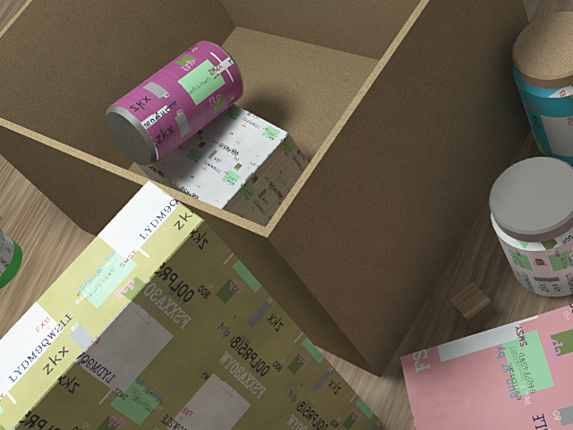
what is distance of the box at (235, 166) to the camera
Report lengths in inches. 33.4 inches
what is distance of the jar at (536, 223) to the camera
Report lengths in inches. 25.6 inches
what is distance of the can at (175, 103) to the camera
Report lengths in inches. 32.3 inches
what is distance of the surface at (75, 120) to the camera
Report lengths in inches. 36.7 inches
